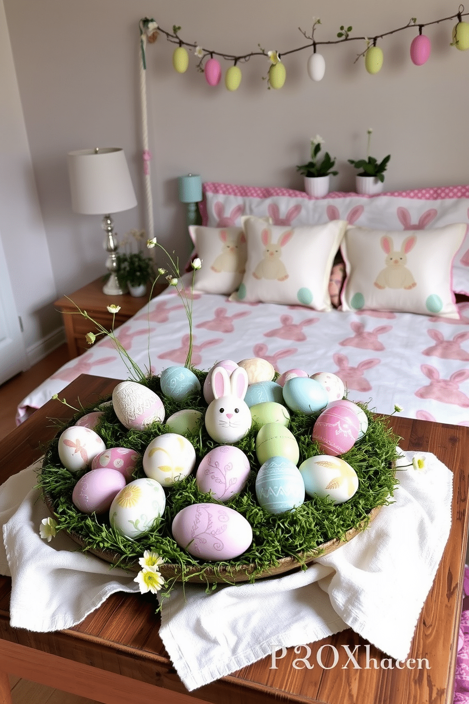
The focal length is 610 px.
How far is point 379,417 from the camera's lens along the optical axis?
1.37m

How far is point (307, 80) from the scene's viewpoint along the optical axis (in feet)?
8.88

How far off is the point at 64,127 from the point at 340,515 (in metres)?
2.87

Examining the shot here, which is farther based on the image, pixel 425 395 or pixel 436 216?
pixel 436 216

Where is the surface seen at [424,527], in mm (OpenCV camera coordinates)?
(320, 296, 1021)

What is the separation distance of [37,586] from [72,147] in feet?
9.08

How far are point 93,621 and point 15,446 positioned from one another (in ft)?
1.86

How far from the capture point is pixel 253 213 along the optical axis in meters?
2.80

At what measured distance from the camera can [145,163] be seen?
121 inches

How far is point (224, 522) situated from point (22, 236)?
2.81 metres

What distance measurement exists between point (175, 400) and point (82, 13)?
251cm

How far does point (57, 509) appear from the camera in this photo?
97cm

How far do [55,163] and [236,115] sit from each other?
3.50 ft

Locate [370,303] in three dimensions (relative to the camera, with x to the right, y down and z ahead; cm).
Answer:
(54, -19, 239)

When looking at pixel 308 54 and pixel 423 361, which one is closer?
pixel 423 361

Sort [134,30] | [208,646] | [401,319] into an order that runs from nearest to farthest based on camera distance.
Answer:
[208,646], [401,319], [134,30]

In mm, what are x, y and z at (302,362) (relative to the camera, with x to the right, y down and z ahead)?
(224, 34, 1998)

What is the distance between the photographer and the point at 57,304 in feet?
9.81

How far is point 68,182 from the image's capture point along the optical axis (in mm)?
3305

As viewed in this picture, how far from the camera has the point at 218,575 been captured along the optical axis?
0.87 m

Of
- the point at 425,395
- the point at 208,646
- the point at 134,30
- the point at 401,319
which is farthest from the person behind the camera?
the point at 134,30

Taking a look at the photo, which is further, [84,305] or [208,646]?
[84,305]

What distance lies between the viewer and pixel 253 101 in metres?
2.82
